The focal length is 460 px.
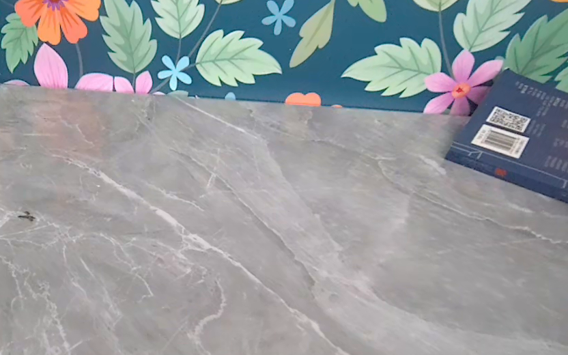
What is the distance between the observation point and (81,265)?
23.9 cm

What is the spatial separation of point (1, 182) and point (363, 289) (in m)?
0.241

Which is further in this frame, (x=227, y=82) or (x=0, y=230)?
(x=227, y=82)

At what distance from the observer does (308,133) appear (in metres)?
0.399

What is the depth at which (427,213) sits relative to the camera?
339 mm

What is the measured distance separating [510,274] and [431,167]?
0.100 meters

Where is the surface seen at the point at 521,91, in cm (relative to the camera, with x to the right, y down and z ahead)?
(18.0, -6.2, 46.5)

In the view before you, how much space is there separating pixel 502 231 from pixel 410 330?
0.112m

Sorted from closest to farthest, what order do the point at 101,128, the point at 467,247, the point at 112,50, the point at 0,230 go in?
1. the point at 0,230
2. the point at 467,247
3. the point at 101,128
4. the point at 112,50

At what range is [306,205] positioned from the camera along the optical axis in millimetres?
322

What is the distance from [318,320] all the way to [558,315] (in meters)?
0.123

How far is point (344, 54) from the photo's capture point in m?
0.461

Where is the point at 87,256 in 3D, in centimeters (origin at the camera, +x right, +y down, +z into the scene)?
(-11.3, 4.3, 24.5)

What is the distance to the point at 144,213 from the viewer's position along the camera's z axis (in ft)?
0.932

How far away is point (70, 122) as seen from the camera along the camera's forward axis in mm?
357

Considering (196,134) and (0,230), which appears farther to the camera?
(196,134)

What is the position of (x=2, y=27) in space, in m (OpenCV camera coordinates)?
(-0.274, -0.143, 0.406)

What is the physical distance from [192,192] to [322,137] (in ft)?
0.422

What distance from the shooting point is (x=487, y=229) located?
33.5 cm

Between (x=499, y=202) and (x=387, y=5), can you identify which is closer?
(x=499, y=202)

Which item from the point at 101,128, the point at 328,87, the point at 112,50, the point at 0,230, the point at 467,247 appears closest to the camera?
the point at 0,230

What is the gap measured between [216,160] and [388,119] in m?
0.160

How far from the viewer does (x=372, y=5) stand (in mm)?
443
